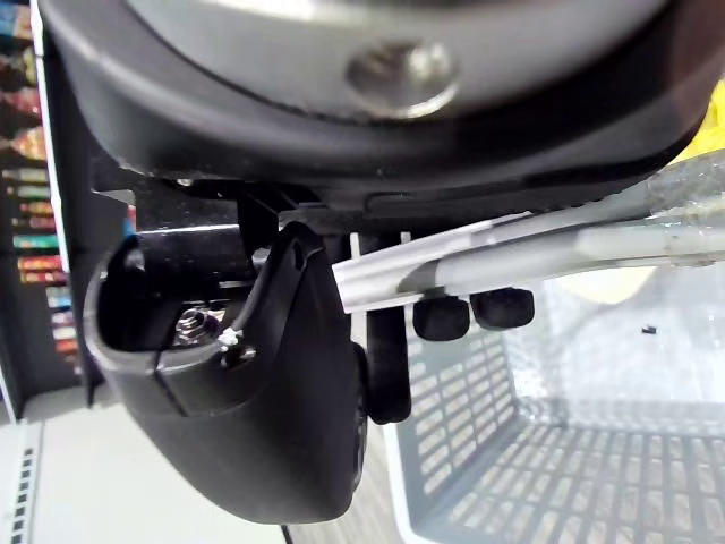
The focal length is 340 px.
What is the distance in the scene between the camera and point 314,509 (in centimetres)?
8.2

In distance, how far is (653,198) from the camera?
7.5 centimetres

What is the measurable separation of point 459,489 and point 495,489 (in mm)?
26

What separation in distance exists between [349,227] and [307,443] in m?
0.05

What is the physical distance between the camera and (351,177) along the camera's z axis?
0.05 metres

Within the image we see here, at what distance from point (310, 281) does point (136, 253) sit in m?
0.03

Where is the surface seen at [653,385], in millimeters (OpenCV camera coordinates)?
(230, 88, 276)

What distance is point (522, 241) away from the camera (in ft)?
0.29

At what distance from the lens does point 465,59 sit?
4.2cm

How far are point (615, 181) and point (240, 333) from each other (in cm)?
7.2

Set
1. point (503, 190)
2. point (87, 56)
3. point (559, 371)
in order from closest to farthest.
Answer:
point (87, 56), point (503, 190), point (559, 371)

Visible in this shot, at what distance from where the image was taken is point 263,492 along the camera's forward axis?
0.07 meters

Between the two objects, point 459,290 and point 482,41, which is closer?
point 482,41

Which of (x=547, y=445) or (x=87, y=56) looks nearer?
(x=87, y=56)

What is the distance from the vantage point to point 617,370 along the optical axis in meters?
0.29

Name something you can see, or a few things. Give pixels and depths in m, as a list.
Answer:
- handle [589,244]: 0.080 m

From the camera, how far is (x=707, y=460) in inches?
9.10

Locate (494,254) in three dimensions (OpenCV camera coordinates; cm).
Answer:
(3.3, -0.6, 9.0)
